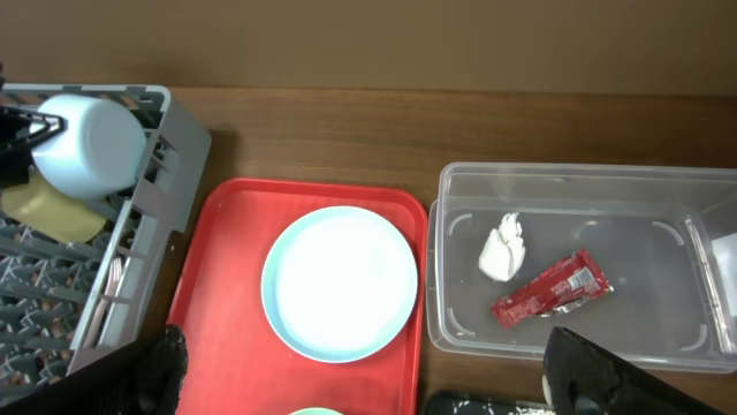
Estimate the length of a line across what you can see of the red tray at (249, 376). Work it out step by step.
Real size ≈ 30.1 cm
Opposite edges: (175, 295), (422, 305)
Size in pixels = sqrt((422 - 175)^2 + (305 - 295)^2) = 247 px
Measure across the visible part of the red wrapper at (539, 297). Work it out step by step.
Real size ≈ 13.2 cm
Opposite edges: (498, 319), (599, 268)
Size in pixels = sqrt((599 - 498)^2 + (319 - 268)^2) = 113 px
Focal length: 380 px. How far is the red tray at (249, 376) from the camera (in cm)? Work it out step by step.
Distance from the camera = focal length * real size / size in pixels = 380 * 30.1 / 247 = 46.3 cm
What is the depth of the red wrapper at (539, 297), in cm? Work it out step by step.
Distance from the camera = focal length * real size / size in pixels = 380 * 13.2 / 113 = 44.4 cm
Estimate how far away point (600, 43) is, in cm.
45.6
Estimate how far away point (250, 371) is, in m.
0.426
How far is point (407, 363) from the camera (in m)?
0.410
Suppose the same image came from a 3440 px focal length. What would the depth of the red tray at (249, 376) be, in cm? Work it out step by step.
Distance from the camera = focal length * real size / size in pixels = 3440 * 30.1 / 247 = 419.2 cm
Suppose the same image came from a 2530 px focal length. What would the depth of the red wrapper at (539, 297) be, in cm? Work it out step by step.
Distance from the camera = focal length * real size / size in pixels = 2530 * 13.2 / 113 = 295.5 cm
